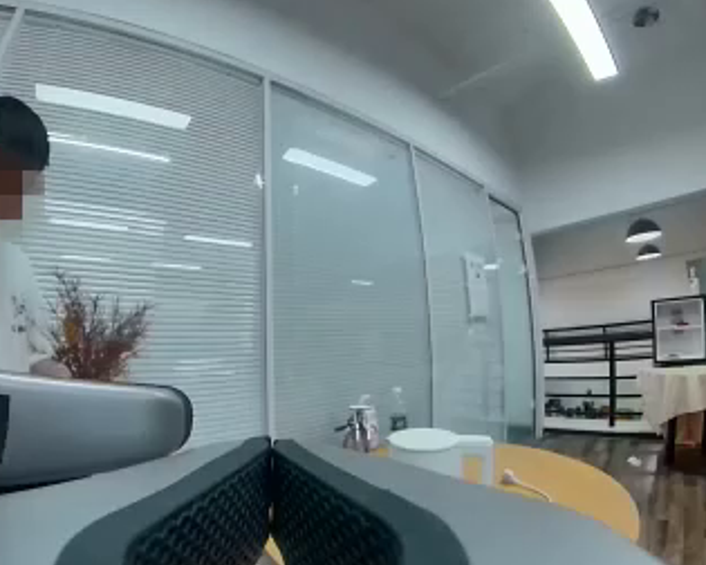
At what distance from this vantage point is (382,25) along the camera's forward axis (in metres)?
2.206

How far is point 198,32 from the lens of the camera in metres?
1.156

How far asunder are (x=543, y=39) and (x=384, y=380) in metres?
3.205

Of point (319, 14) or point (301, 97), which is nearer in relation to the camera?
point (301, 97)

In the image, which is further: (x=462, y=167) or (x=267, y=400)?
(x=462, y=167)

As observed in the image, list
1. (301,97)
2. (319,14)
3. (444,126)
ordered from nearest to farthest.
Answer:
(301,97) → (319,14) → (444,126)

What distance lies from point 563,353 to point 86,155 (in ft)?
16.495

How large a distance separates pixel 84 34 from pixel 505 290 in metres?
3.258

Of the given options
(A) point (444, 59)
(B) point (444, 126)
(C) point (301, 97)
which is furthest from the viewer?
(A) point (444, 59)

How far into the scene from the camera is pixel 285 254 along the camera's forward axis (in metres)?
1.324

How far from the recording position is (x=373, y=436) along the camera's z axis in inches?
48.05

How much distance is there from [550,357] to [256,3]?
481.6cm

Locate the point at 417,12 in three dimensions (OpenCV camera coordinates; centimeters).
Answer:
(61.2, -211.2, 228.8)

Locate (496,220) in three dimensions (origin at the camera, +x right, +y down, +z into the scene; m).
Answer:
(1.301, -0.540, 3.017)

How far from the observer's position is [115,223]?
88.1 centimetres

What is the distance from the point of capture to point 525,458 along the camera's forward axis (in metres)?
1.037

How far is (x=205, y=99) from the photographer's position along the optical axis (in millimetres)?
1148

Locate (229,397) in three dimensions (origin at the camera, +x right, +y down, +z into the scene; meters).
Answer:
(-0.417, 0.410, 1.090)

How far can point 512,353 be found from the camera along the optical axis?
2.896 metres

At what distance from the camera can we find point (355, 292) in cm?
157.8

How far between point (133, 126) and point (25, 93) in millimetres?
398

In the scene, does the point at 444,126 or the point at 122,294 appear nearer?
the point at 122,294

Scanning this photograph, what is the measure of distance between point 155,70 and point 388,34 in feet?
6.319
